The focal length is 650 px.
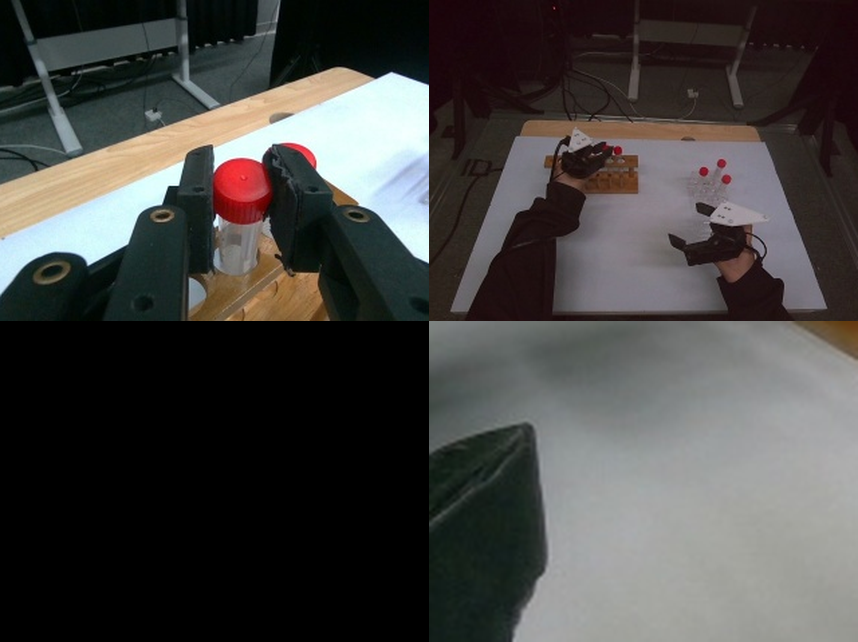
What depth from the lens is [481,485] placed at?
0.258 ft

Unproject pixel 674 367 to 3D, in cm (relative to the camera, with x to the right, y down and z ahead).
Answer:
(1.8, -6.5, 36.9)

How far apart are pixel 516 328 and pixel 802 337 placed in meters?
0.182

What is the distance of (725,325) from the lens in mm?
387

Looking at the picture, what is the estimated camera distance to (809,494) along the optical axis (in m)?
0.287

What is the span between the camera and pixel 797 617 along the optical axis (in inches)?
9.83

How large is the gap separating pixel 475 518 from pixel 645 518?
0.223 m

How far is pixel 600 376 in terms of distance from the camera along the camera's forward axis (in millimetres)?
379

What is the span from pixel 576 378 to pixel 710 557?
0.152 m

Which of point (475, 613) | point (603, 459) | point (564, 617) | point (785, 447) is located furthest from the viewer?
point (603, 459)

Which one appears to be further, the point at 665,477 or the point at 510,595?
the point at 665,477

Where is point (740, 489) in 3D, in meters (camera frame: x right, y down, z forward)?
(0.045, 0.004, 0.299)

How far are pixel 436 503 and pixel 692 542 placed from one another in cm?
21.6

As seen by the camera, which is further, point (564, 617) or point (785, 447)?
point (785, 447)

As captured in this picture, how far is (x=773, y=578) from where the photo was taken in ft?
0.864

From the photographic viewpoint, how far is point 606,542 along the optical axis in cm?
29.6

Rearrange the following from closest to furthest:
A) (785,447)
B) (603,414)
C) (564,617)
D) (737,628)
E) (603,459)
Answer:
(737,628) < (564,617) < (785,447) < (603,459) < (603,414)

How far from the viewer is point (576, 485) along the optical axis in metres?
0.324

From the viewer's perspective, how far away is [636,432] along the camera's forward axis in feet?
1.117

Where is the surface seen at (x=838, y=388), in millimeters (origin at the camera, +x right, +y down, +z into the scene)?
(102, -49, 329)

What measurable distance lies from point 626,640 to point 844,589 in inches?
3.38

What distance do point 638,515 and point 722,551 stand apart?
0.146 ft

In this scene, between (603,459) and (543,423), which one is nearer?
(603,459)
